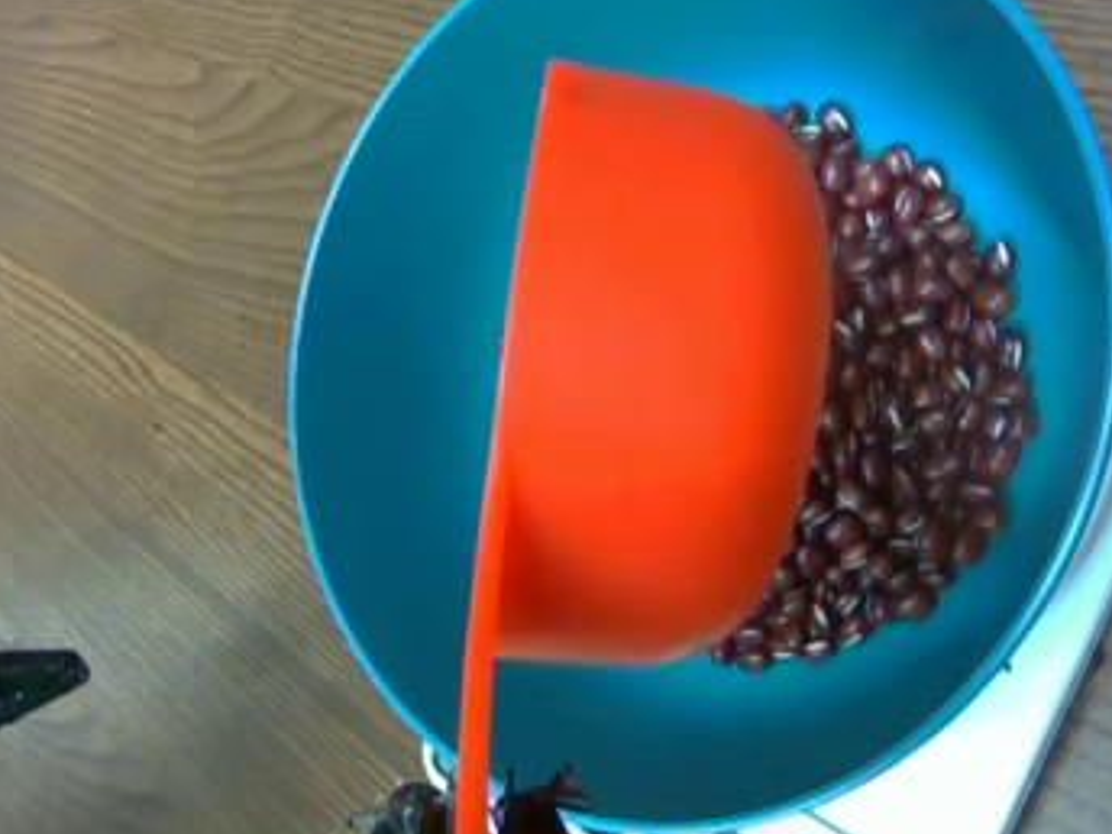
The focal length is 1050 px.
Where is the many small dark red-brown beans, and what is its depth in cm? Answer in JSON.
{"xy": [913, 434], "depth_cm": 20.6}
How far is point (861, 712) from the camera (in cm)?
19.0
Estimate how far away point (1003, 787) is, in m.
0.215
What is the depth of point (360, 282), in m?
0.242
